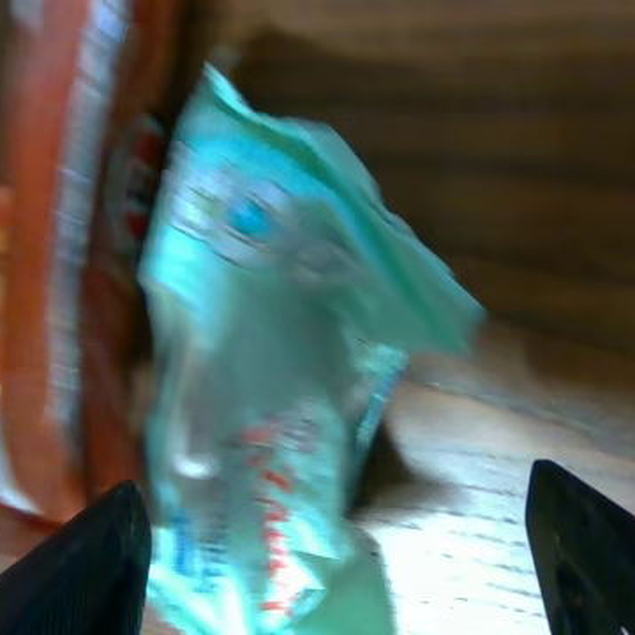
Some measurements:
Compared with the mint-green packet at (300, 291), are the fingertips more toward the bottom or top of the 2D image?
Bottom.
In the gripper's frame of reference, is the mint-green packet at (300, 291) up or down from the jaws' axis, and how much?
Up 35 mm.
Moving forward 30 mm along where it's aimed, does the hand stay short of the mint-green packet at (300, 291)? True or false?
False.
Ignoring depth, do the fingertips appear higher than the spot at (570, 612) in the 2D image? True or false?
True.
